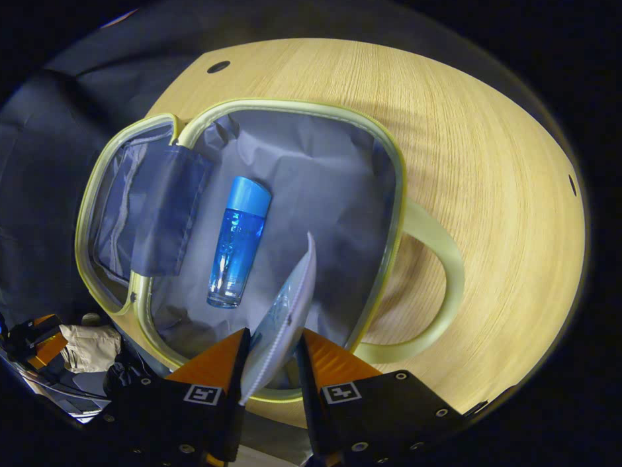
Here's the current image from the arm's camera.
Q: What is the distance between the camera and the tube at x=283, y=320? Give it in millimeters. Roughly is fine. Tell me briefly.
A: Somewhere near 99 mm.
Q: Is distance camera to point x=341, y=91 smaller than 100 mm? Answer yes or no.
A: No
Q: I want to know how far point x=202, y=219 is from the camera. Give it in millimeters. Roughly is fine. Tell me briefly.
A: It's 226 mm away.
Q: Please tell me whether point x=236, y=321 or point x=141, y=104 is farther from the camera. Tell me briefly.
A: My answer is point x=141, y=104.
Q: Give me the direct distance from the blue bottle at x=239, y=242 to the suitcase at x=266, y=161. Give it in millimeters. Roughly is fine. Tell me briefly.
A: Just about 110 mm.
Q: Has point x=185, y=134 got more than 100 mm of space between it and the camera? Answer yes or no.
A: Yes
Q: does point x=176, y=200 sit closer to the lens than point x=288, y=79 does
Answer yes or no.
A: Yes
